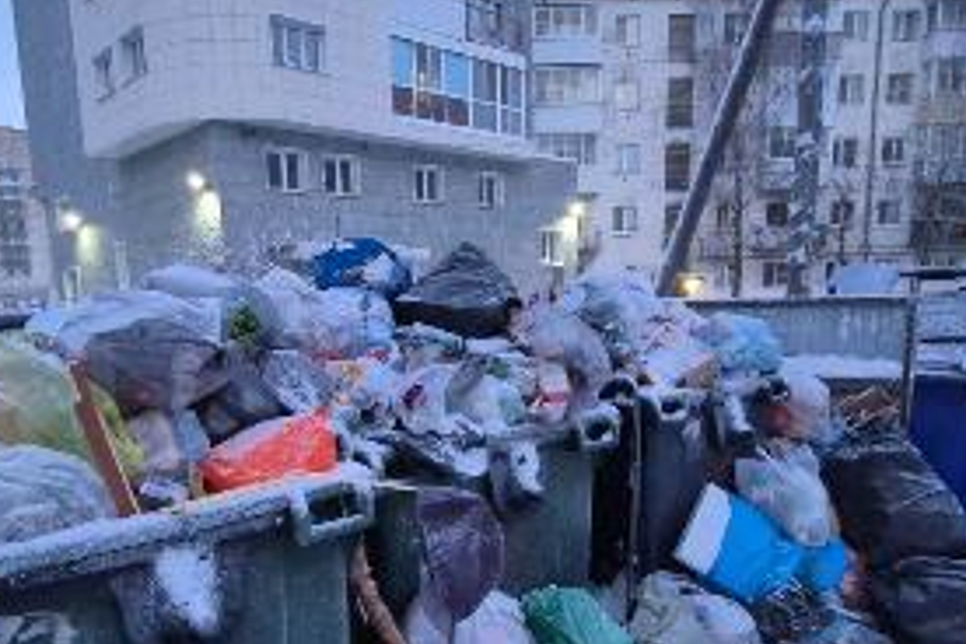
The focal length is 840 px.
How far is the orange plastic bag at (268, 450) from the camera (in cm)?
203.1
